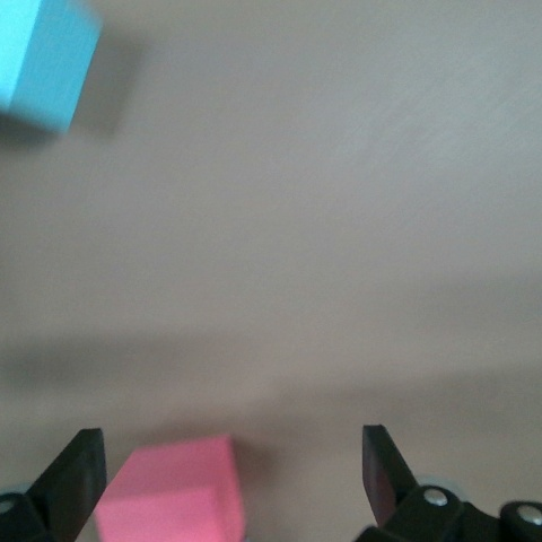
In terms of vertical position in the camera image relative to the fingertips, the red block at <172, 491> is further down.
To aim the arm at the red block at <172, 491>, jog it 3 centimeters to the left and 6 centimeters down.
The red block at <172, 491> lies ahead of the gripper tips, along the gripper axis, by 5 centimeters.
